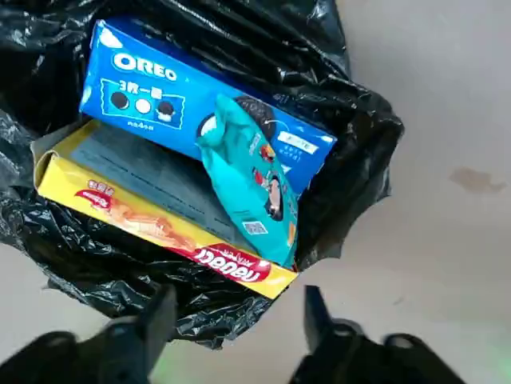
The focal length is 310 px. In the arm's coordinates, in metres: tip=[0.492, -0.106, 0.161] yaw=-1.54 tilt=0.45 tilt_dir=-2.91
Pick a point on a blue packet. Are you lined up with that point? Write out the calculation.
Blue packet: at (146, 88)
Spot straight below the gripper: (236, 217)
Error right in the image ~ -0.054 m
Error up in the image ~ 0.079 m
Image right, in the arm's axes = (cos(yaw), sin(yaw)) = (cos(-1.54), sin(-1.54)) = (0.031, -1.000)
Image up, in the arm's axes = (-sin(yaw), cos(yaw)) = (1.000, 0.031)
Move = error right * image right + error up * image up = -0.054 * (0.031, -1.000) + 0.079 * (1.000, 0.031) = (0.077, 0.056) m
Goal = tip + move = (0.492, -0.106) + (0.077, 0.056) = (0.569, -0.050) m
Length of the move = sqrt(0.077**2 + 0.056**2) = 0.095 m
Lined up (within 0.02 m)? 0.095 >= 0.02, so no
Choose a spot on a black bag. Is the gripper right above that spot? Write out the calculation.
Black bag: at (281, 47)
Spot straight below the gripper: (236, 217)
Error right in the image ~ 0.036 m
Error up in the image ~ 0.100 m
Image right, in the arm's axes = (cos(yaw), sin(yaw)) = (cos(-1.54), sin(-1.54)) = (0.031, -1.000)
Image up, in the arm's axes = (-sin(yaw), cos(yaw)) = (1.000, 0.031)
Move = error right * image right + error up * image up = 0.036 * (0.031, -1.000) + 0.100 * (1.000, 0.031) = (0.101, -0.033) m
Goal = tip + move = (0.492, -0.106) + (0.101, -0.033) = (0.593, -0.139) m
Length of the move = sqrt(0.101**2 + (-0.033)**2) = 0.106 m
Lined up (within 0.02 m)? 0.106 >= 0.02, so no
